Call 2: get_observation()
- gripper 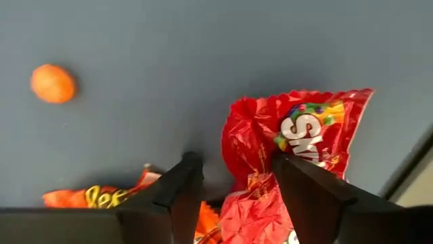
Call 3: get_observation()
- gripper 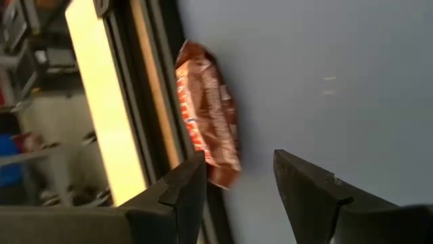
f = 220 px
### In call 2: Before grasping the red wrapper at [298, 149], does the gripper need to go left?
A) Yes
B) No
B

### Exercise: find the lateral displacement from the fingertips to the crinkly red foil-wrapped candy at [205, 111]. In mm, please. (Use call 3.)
left: 18 mm

